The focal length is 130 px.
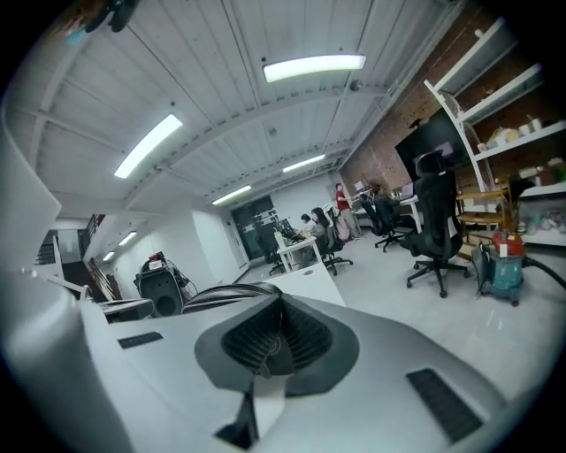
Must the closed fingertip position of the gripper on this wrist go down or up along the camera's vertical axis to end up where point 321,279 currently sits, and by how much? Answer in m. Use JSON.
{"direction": "down", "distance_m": 0.158}

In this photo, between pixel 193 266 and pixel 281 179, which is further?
pixel 281 179

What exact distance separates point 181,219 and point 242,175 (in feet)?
6.810

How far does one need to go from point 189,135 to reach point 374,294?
3.287 metres

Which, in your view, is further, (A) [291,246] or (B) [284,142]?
(B) [284,142]

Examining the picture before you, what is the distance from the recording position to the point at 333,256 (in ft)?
7.790

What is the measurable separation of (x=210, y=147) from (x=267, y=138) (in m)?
1.134

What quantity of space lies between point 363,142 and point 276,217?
3597 millimetres

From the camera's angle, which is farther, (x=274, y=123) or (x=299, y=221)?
(x=299, y=221)

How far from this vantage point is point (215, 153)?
229.0cm

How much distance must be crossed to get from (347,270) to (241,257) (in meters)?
3.870

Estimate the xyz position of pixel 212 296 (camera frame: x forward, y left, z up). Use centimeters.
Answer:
(21.7, 12.6, -12.3)

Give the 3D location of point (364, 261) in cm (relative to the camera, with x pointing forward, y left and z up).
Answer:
(210.4, -146.7, -54.5)

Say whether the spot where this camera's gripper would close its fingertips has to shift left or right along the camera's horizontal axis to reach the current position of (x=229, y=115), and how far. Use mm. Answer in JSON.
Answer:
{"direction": "left", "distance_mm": 755}

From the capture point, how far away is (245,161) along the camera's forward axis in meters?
2.985

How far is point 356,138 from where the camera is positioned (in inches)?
120.37

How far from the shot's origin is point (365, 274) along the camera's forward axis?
1.706 metres

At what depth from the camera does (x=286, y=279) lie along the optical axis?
0.710m

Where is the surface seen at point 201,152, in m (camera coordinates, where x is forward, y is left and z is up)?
(2.077, 1.491, 1.453)

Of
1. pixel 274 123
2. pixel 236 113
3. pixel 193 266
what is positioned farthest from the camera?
pixel 193 266

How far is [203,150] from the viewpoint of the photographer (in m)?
2.072

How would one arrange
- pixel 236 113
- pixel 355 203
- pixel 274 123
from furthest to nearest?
pixel 355 203, pixel 274 123, pixel 236 113

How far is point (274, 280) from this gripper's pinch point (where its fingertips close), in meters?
0.708

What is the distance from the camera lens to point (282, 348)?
177mm

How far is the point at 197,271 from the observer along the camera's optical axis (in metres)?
3.072

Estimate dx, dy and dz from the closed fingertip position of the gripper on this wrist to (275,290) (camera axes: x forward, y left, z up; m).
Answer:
(0.109, 0.003, -0.049)

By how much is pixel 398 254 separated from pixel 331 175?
3768 mm
